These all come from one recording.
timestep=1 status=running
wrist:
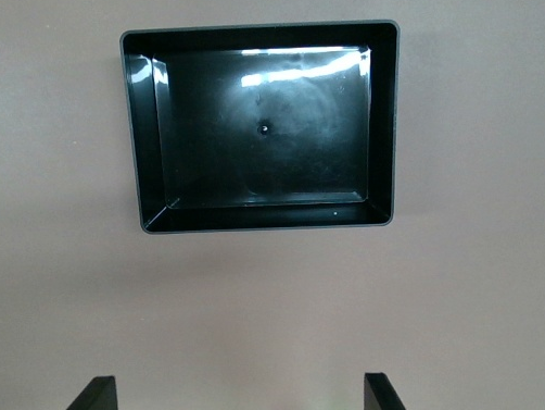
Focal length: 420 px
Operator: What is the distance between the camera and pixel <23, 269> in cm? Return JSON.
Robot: {"estimate_cm": 65.1}
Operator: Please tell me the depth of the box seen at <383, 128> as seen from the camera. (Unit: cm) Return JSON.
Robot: {"estimate_cm": 55.6}
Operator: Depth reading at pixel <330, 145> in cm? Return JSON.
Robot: {"estimate_cm": 60.6}
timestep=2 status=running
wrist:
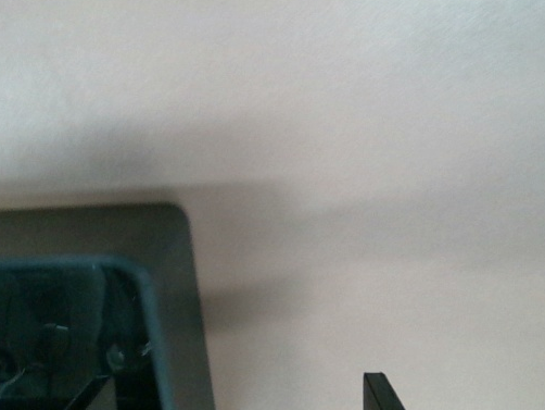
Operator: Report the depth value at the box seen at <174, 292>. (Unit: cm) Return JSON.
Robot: {"estimate_cm": 19.2}
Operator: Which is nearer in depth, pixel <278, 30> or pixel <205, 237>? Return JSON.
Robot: {"estimate": "pixel <278, 30>"}
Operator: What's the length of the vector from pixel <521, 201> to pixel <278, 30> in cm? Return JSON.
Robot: {"estimate_cm": 16.2}
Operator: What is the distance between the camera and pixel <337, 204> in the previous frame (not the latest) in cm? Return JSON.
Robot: {"estimate_cm": 62.4}
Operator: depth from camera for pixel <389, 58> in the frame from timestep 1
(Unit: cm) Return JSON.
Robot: {"estimate_cm": 52.5}
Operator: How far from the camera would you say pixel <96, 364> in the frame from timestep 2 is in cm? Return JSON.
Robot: {"estimate_cm": 25.6}
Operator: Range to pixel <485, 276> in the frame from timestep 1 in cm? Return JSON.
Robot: {"estimate_cm": 64.7}
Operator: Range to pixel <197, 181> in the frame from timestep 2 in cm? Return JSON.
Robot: {"estimate_cm": 24.0}
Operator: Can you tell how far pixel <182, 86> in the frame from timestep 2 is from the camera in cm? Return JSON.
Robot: {"estimate_cm": 22.6}
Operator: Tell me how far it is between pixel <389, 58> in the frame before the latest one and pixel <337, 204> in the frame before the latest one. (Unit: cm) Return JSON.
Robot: {"estimate_cm": 20.9}
